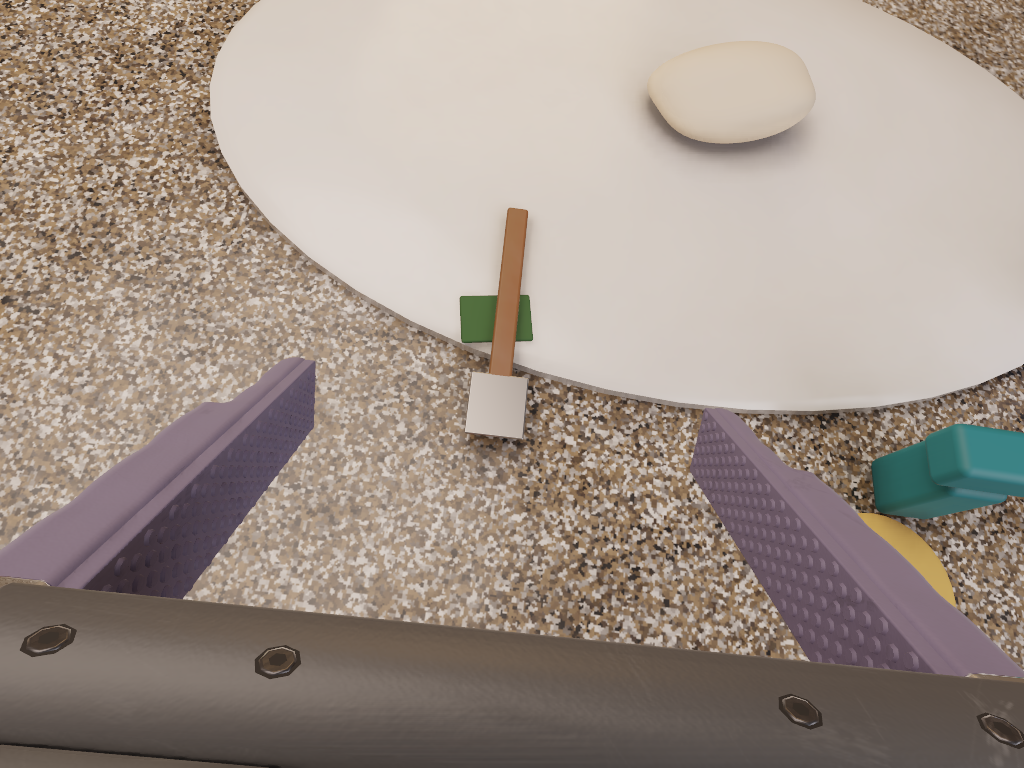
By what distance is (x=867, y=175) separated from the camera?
728mm

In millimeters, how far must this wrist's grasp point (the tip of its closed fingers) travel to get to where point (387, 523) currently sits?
372

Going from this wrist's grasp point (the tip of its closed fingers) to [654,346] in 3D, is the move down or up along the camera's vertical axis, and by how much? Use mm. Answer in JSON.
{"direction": "up", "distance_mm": 48}

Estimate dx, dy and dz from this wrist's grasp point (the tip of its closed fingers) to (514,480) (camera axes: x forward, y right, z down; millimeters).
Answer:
(364, 3, 78)

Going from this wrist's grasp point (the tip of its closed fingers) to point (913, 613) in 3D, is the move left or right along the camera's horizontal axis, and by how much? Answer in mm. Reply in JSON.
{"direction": "right", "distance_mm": 72}

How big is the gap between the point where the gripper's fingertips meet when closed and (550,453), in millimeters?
383

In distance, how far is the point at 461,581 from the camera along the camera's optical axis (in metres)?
0.53

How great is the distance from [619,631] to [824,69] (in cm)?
73.0

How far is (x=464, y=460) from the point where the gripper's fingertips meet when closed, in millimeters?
373

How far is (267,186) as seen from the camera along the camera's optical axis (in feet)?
2.08

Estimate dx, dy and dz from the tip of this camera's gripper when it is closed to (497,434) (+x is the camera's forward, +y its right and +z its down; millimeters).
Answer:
(349, -12, 34)

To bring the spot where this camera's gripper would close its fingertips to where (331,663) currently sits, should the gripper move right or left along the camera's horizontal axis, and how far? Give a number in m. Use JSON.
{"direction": "left", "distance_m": 0.019}

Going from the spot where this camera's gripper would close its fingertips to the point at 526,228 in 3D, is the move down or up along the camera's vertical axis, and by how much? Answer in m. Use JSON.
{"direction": "up", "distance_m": 0.170}

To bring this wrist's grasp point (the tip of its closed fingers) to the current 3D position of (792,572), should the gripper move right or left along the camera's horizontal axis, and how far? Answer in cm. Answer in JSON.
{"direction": "right", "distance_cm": 6.4}

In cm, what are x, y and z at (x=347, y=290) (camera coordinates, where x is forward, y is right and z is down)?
(62.4, -16.6, -9.4)

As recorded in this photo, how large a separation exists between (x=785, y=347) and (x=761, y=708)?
61.9cm

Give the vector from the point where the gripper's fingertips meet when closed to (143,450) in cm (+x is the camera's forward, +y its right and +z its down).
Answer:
(-7.9, -7.6, 0.3)

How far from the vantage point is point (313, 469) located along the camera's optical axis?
555 mm

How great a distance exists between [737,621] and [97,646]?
0.57 metres

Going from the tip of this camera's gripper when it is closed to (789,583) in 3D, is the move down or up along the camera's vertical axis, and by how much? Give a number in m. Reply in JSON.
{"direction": "down", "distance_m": 0.035}
